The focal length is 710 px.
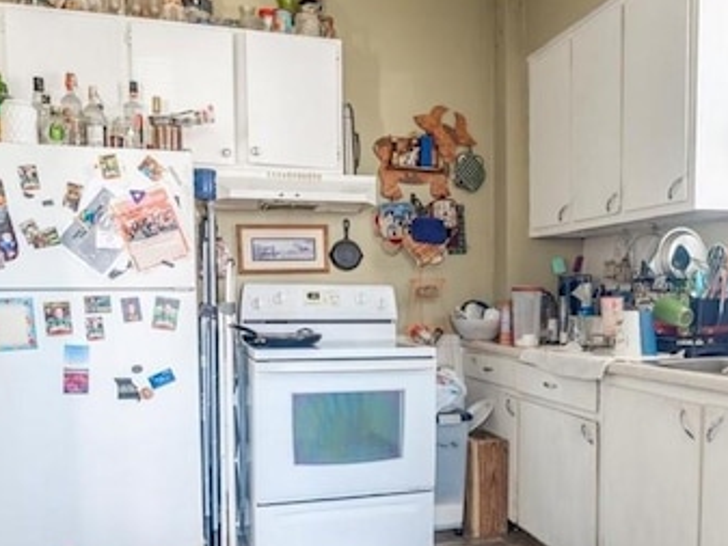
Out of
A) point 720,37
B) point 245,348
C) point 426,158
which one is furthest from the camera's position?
point 426,158

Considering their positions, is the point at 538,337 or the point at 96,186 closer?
the point at 96,186

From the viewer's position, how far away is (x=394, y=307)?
346 centimetres

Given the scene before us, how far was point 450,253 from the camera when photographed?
372 cm

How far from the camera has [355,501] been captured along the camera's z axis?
2755 millimetres

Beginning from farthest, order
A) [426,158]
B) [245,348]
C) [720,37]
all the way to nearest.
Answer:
[426,158] → [245,348] → [720,37]

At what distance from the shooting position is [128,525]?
8.58 ft

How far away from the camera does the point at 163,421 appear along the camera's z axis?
2.66 metres

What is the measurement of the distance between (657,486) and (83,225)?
2097 mm

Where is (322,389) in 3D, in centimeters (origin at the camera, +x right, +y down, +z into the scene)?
(-15, 46, 275)

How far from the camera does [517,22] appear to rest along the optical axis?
3.80 m

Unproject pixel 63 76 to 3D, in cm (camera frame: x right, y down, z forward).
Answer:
(-117, -76, 304)

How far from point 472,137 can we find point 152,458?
227 cm

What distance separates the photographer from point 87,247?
2.60 m

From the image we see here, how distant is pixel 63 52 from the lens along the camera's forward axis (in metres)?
3.05

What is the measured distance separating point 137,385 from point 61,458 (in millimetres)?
362

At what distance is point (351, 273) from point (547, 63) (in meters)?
1.35

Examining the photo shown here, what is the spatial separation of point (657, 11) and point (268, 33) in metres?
1.61

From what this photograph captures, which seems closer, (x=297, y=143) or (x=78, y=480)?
(x=78, y=480)

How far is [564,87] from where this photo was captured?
3.22 m

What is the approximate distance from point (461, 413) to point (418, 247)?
926 mm

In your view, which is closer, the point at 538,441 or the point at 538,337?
the point at 538,441

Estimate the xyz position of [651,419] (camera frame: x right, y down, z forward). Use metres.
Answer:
(0.88, 0.45, 2.06)
